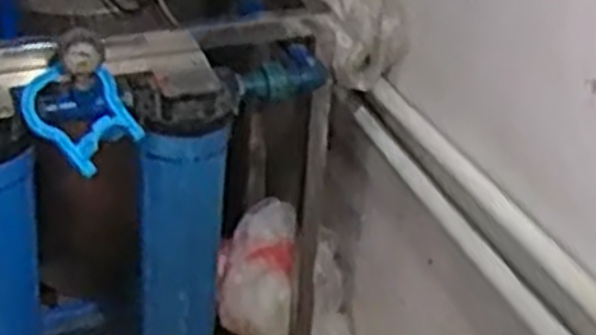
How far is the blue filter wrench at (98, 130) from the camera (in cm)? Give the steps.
Edge pixels: (28, 81), (96, 173)
Real size across the line of sight ≈ 13.9 cm
Apparent size = √((96 - 28)² + (173 - 81)²) = 114 px
Focal length ≈ 990 px
Distance = focal length · real size / apparent size = 990 · 13.9 / 114 = 120.7 cm
